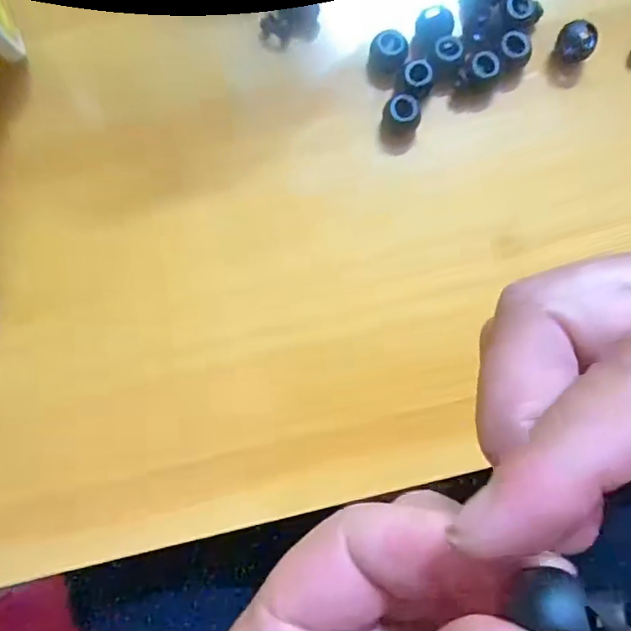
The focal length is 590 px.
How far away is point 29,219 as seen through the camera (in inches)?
9.85

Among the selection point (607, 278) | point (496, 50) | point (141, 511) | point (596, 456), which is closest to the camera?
point (596, 456)

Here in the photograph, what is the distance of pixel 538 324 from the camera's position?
0.12 metres

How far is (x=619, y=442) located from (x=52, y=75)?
0.844ft

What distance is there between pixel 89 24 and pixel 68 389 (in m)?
0.16

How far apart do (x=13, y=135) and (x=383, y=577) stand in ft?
0.75

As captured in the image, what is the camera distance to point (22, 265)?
0.25 m

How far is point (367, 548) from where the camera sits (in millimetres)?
123

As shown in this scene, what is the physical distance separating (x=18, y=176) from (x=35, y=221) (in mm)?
20

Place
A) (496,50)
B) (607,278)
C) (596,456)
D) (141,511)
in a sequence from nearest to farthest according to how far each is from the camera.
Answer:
(596,456), (607,278), (496,50), (141,511)

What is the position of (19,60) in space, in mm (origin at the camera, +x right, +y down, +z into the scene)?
(-121, -105, 241)

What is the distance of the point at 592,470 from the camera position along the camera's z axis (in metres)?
0.09

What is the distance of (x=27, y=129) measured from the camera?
0.25 metres

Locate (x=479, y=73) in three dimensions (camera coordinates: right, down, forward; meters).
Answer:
(0.067, -0.099, 0.239)

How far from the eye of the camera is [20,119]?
0.25m

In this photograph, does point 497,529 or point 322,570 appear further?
point 322,570

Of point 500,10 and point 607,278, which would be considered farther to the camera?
point 500,10

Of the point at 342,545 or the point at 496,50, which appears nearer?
the point at 342,545

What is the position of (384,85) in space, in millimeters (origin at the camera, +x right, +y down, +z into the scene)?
(30, -98, 250)

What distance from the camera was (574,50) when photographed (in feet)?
0.79

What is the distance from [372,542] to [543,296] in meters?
0.06

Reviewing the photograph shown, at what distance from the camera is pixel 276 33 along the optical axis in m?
0.25
